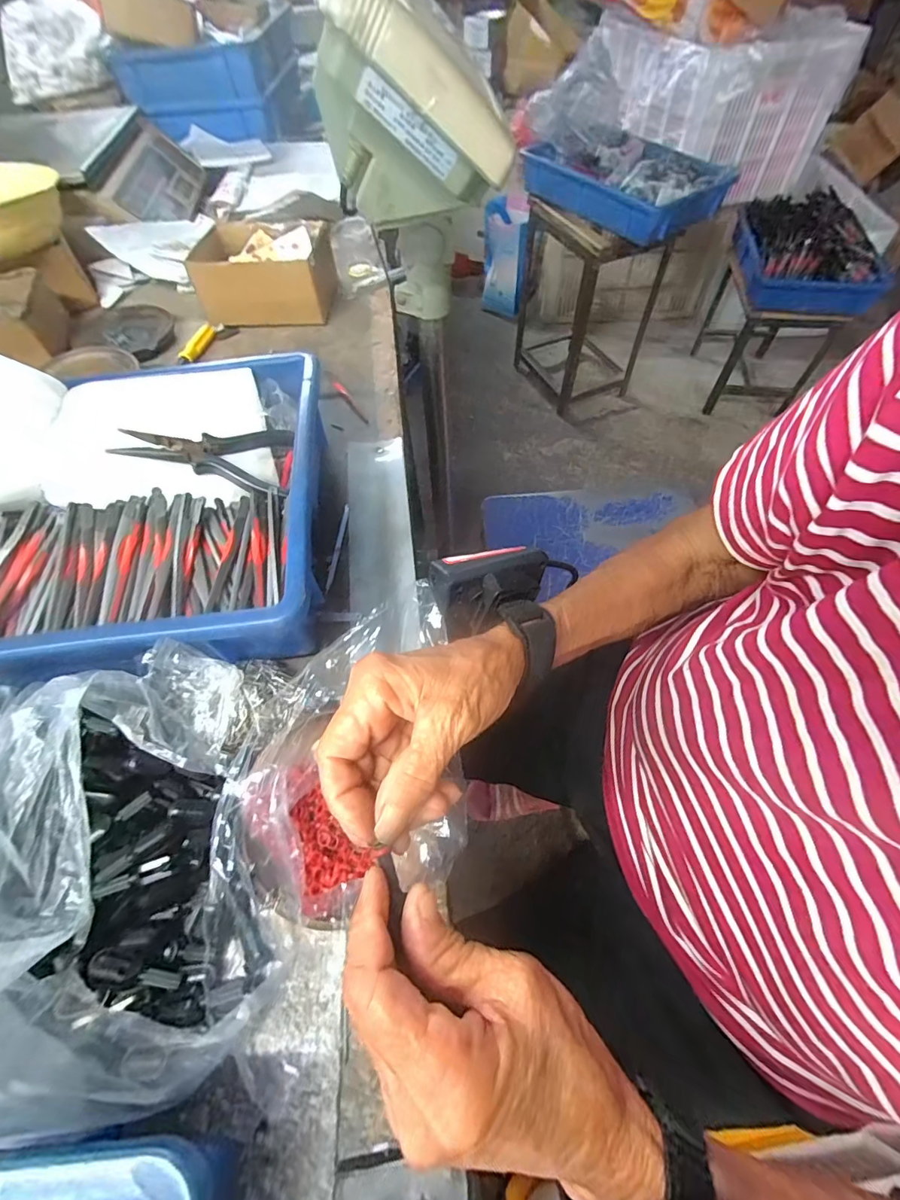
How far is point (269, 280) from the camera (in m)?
0.54
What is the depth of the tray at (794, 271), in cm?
117.9
